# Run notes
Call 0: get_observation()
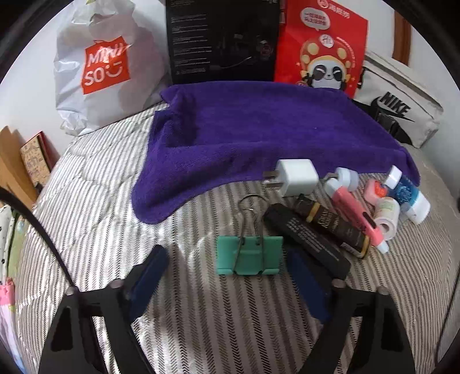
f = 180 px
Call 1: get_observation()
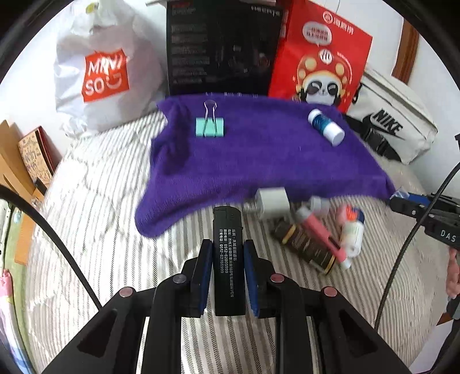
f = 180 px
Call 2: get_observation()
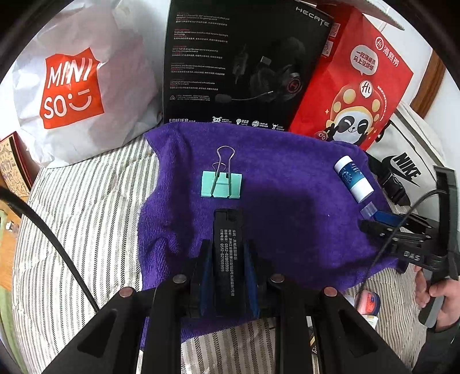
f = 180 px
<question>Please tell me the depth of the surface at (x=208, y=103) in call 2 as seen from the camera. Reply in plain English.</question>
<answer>Looks like 8.7 in.</answer>
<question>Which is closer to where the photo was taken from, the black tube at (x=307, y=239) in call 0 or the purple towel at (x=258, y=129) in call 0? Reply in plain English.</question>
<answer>The closer one is the black tube.</answer>
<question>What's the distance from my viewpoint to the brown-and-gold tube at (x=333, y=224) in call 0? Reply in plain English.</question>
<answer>It's roughly 4.7 in from the lens.</answer>
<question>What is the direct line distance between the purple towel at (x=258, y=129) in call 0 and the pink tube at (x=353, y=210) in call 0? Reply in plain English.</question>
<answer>Looks like 5.8 in.</answer>
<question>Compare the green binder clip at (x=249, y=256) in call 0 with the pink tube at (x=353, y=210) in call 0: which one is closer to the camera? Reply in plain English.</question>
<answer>I'd say the green binder clip.</answer>
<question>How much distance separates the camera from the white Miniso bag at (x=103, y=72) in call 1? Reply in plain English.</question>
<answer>Depth: 6.4 in.</answer>
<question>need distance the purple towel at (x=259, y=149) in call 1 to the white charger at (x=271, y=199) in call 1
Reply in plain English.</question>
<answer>Best guess: 4.0 in.</answer>
